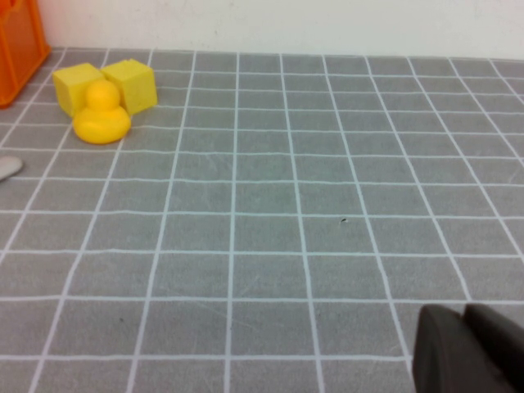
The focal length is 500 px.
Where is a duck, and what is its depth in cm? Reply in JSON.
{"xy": [102, 123], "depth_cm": 41.0}
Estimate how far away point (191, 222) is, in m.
0.355
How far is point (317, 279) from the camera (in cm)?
32.1
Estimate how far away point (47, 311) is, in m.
0.292
